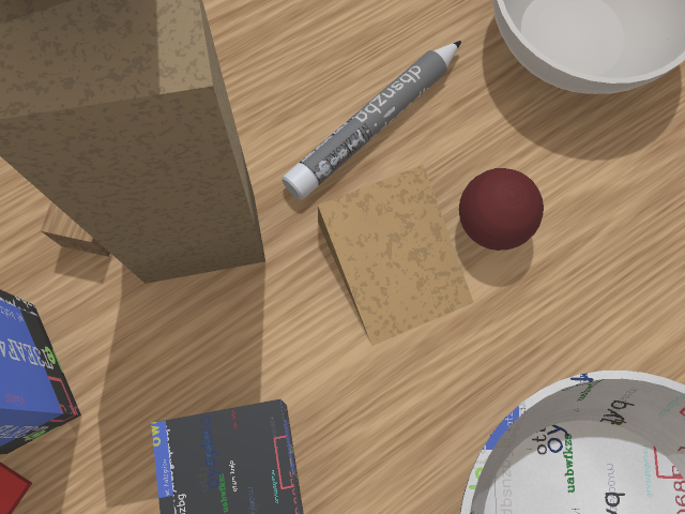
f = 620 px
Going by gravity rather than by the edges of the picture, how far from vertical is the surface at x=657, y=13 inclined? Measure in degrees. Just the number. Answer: 36
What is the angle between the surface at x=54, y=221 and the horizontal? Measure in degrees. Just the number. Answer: 0
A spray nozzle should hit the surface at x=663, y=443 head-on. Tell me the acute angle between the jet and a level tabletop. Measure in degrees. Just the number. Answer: 30
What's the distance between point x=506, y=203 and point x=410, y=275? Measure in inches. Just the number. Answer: 2.3
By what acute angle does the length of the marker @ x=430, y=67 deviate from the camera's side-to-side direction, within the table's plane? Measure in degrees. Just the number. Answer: 44
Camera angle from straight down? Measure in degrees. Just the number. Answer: 16
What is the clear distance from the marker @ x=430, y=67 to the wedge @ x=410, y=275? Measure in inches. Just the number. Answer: 0.5
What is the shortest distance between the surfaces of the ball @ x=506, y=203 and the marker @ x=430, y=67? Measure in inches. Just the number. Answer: 2.2
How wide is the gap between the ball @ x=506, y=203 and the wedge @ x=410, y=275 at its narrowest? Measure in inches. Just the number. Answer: 0.3
